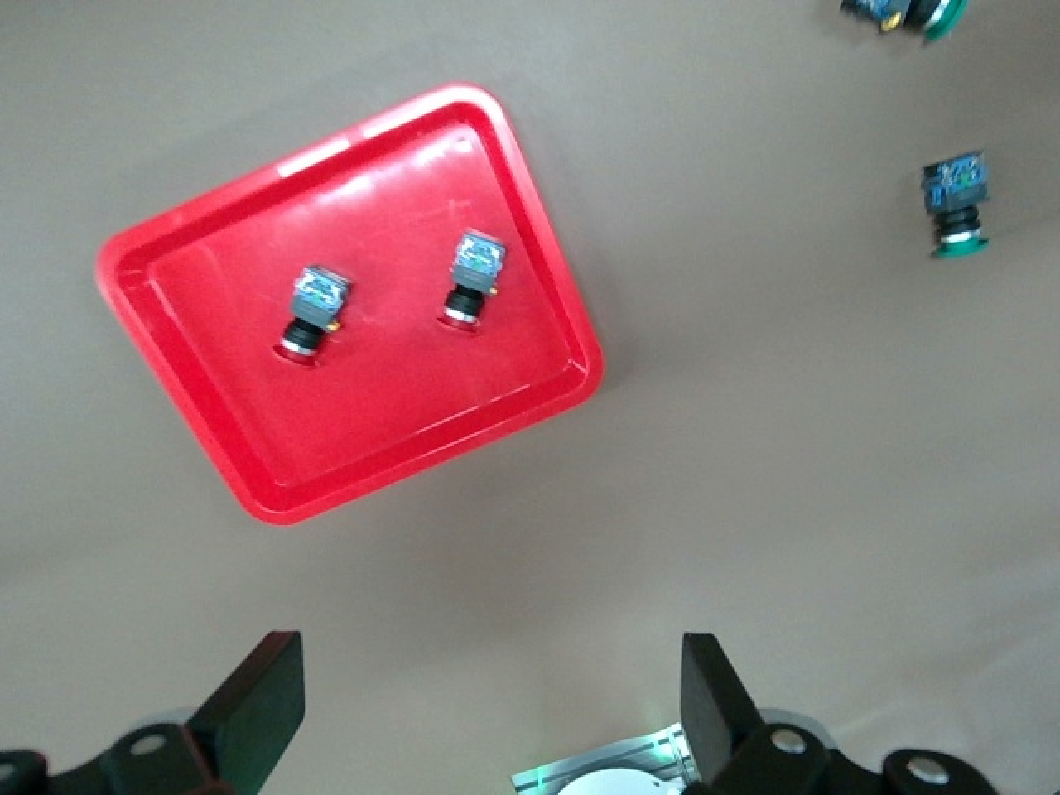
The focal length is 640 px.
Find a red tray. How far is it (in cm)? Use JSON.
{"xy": [197, 315], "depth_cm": 51.6}
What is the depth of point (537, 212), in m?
0.487
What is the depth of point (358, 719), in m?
0.654
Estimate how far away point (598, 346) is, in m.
0.525
